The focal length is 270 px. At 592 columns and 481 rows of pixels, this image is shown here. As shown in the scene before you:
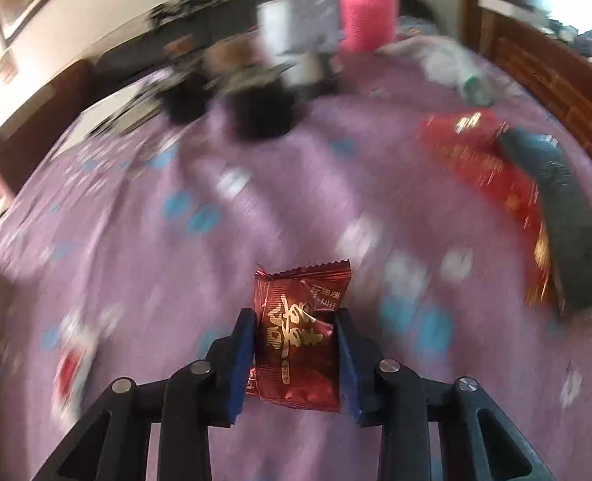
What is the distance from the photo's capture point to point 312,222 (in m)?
0.160

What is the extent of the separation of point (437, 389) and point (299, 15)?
0.998 feet

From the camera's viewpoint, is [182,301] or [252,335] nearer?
[252,335]

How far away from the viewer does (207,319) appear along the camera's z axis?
13.9cm

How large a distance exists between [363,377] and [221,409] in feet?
0.146

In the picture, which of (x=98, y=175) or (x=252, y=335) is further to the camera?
(x=98, y=175)

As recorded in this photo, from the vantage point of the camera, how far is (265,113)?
8.10 inches

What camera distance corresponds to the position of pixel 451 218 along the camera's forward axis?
0.147 metres

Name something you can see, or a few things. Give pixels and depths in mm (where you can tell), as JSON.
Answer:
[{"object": "dark phone", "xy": [566, 226]}, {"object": "dark red snack packet", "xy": [296, 340], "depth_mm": 108}]

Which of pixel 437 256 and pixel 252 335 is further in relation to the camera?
pixel 437 256

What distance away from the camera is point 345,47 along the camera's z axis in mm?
316

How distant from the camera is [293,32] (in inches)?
8.43

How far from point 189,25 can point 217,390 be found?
1479 mm

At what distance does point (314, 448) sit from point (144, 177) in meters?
0.251

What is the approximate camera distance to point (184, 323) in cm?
14.0

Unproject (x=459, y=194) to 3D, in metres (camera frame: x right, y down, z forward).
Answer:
(0.109, -0.031, 0.155)

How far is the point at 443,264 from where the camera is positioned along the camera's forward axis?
132 millimetres

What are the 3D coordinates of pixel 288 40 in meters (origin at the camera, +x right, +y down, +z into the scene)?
(-0.007, -0.206, 0.223)
